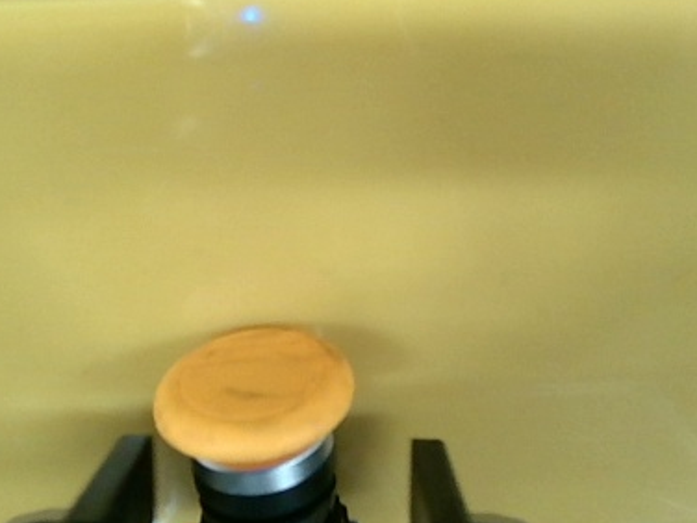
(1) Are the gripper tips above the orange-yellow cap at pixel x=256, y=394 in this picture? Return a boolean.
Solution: False
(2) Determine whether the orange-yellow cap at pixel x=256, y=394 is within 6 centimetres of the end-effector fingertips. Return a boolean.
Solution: True
